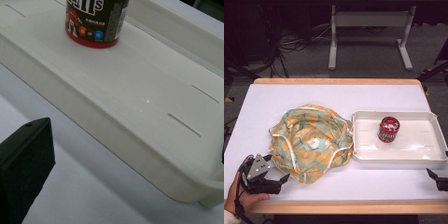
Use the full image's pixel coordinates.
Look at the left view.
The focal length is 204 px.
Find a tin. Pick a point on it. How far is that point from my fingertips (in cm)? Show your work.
Where the fingertips would meet: pixel (136, 123), depth ≈ 11.2 cm
Tin: pixel (96, 22), depth ≈ 20.6 cm
Ahead = object depth - fingertip depth = 20.6 - 11.2 = 9.4 cm
Right of the fingertips ≈ -3.4 cm
Down from the fingertips ≈ -9.8 cm
Total distance = √(ahead² + right² + down²) = √(9.4² + (-3.4)² + (-9.8)²) = 14.0 cm
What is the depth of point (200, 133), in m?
0.187
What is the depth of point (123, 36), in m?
0.263
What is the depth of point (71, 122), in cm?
16.2
